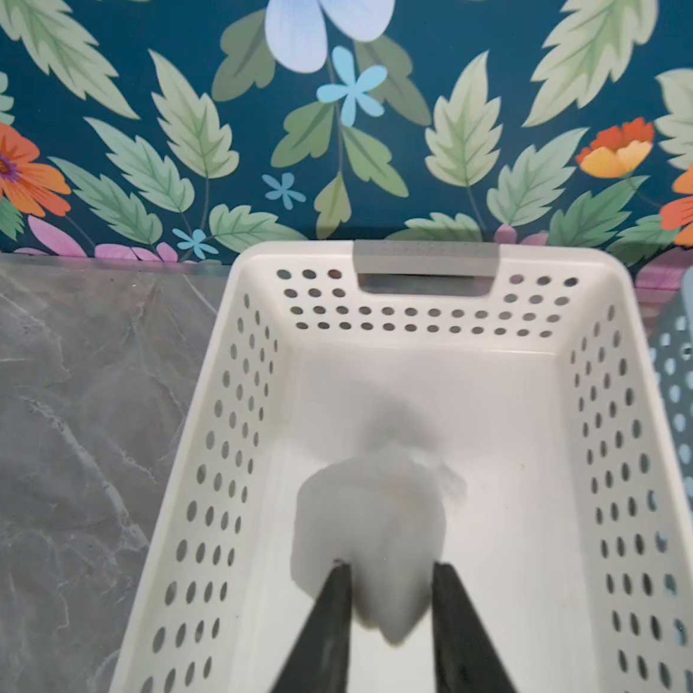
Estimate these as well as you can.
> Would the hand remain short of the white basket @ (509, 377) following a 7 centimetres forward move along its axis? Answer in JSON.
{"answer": true}
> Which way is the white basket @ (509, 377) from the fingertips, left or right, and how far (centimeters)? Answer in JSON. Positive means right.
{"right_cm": 7.4}
